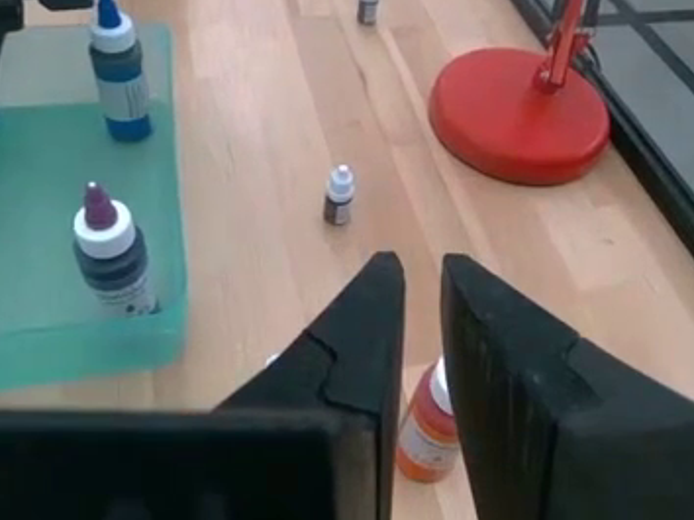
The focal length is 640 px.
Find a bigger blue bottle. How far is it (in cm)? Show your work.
Pixel: (114, 40)
Endpoints: (95, 69), (141, 62)
Apparent size = √((141 - 95)² + (69 - 62)²) = 47 px
True size ≈ 3.1 cm
Depth = focal length × true size / apparent size = 640 × 3.1 / 47 = 42.2 cm
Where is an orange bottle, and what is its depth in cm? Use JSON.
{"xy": [428, 444], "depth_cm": 31.0}
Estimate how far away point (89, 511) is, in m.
0.037
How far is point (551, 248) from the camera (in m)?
0.452
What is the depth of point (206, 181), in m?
0.461
